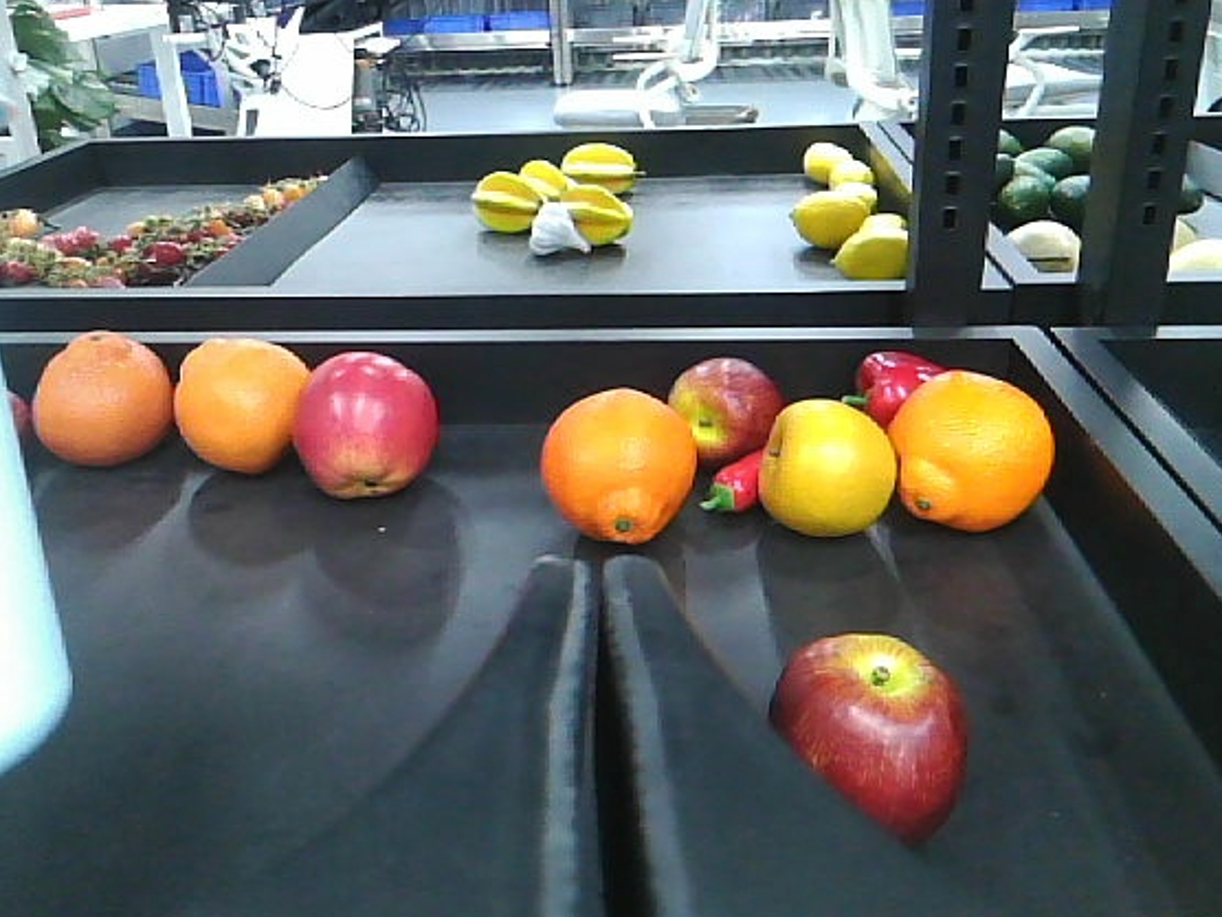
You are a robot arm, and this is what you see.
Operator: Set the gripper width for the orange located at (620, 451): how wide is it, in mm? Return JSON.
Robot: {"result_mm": 94}
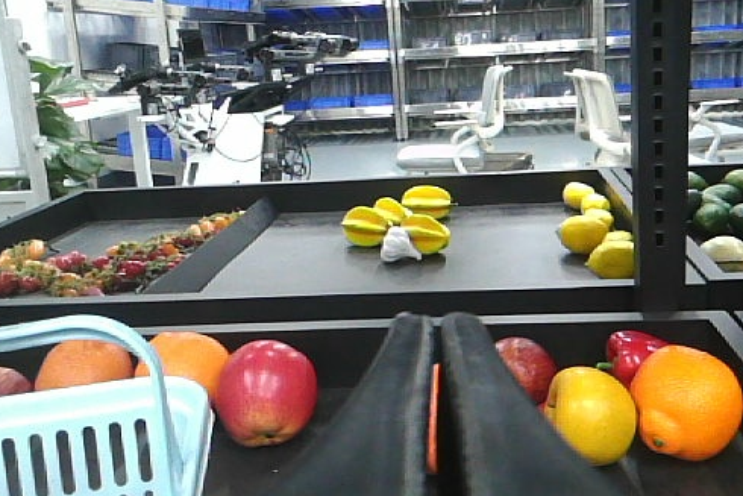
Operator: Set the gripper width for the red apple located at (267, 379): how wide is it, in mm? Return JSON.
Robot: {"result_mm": 93}
